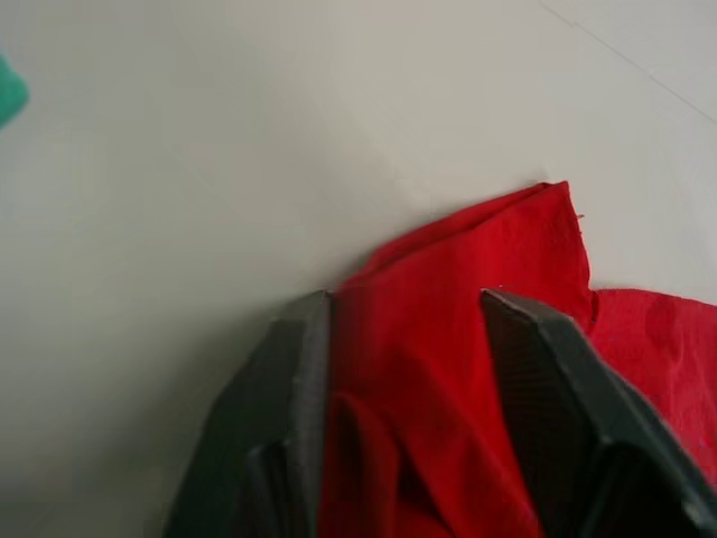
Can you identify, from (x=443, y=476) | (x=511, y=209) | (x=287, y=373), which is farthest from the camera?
(x=511, y=209)

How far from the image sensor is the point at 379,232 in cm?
11.7

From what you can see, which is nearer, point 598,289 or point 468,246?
point 468,246

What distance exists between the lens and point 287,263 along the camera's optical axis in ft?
0.328

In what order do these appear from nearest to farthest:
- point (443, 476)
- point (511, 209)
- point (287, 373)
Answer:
point (287, 373) → point (443, 476) → point (511, 209)

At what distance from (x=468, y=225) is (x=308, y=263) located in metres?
0.049

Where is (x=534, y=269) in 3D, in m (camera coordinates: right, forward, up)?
(0.052, 0.129, 0.000)

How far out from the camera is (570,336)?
70mm

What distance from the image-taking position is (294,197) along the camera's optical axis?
0.334 ft

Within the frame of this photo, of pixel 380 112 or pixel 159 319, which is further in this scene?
pixel 380 112

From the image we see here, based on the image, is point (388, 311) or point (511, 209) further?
point (511, 209)

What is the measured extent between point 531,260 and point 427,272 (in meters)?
0.043

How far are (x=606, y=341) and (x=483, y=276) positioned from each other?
6.6 cm

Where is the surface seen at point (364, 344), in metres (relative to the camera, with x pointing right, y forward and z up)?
(0.001, 0.092, -0.016)

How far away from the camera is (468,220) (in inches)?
5.02

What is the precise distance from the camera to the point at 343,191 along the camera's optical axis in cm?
11.0

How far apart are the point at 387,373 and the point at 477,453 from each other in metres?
0.026

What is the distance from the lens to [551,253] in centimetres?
13.1

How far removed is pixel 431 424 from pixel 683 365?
0.143 meters

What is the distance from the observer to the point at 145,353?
8.1cm

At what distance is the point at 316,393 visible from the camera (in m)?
0.074

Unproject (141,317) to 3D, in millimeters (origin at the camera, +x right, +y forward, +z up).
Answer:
(-40, 81, -9)

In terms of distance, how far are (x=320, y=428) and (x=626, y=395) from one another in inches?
1.84
